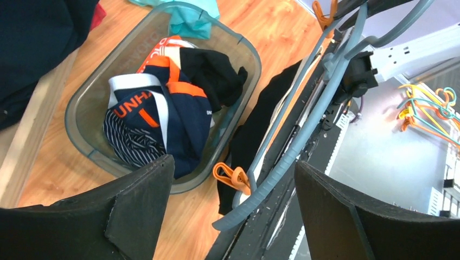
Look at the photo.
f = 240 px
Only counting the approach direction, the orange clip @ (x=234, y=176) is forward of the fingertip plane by 0.04 meters.
